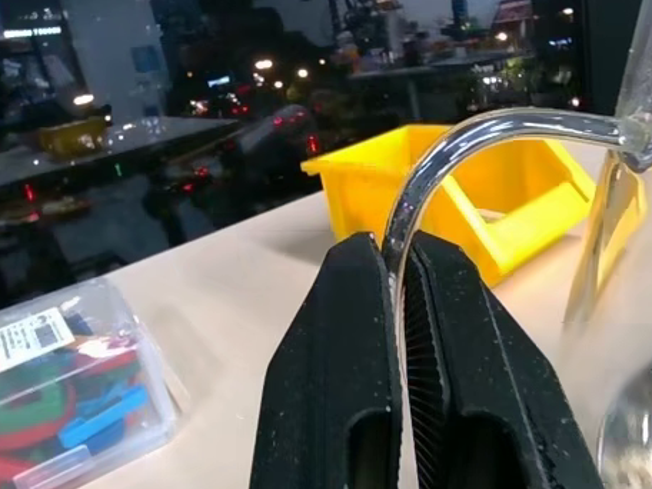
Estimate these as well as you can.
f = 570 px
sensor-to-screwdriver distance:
No screwdriver in this image
range to the small white label:
0.27 meters
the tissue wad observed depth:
Not found
depth at the spot at pixel (179, 421):
0.28 meters
